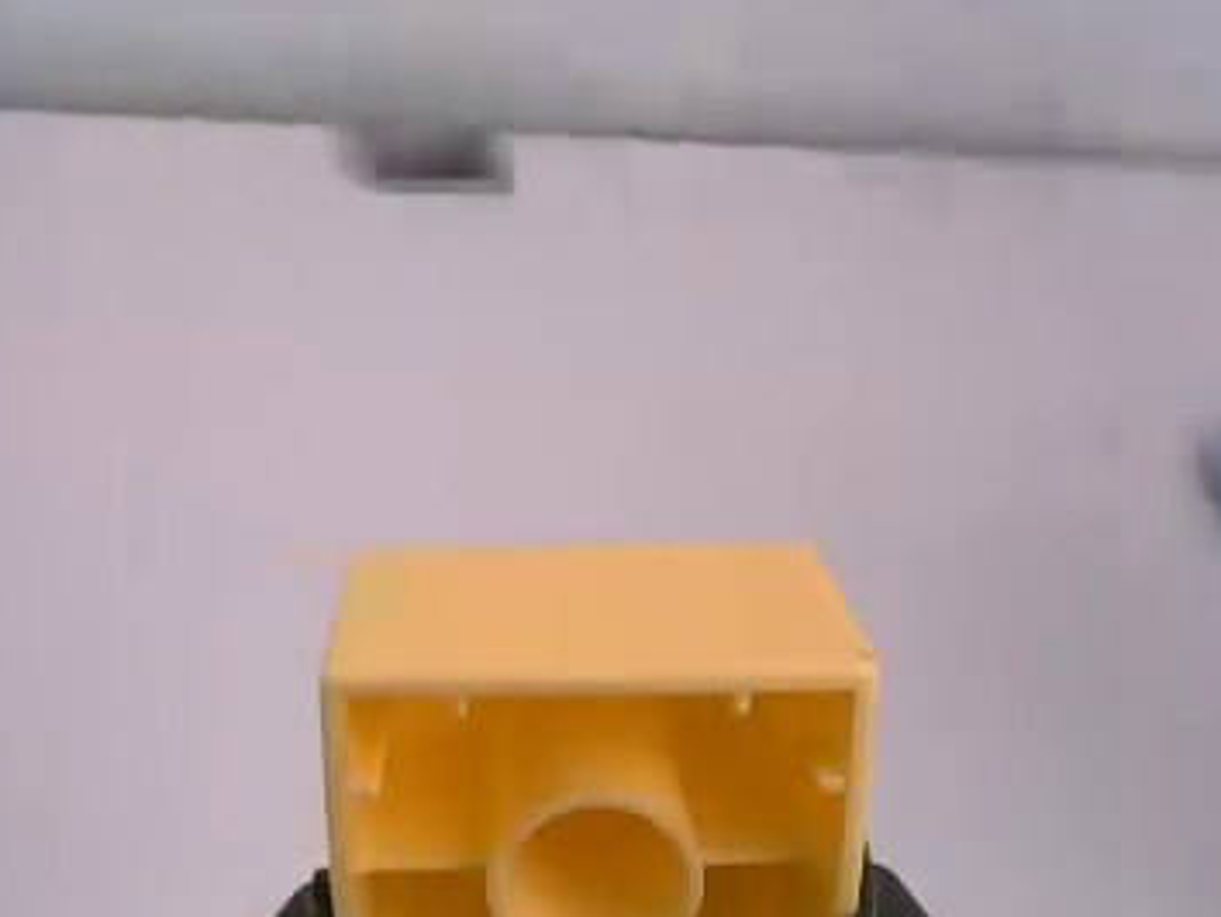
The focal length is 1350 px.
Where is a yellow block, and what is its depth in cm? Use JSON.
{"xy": [601, 629], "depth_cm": 8.4}
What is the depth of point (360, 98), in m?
0.514
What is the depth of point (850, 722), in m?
0.081
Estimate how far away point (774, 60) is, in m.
0.585
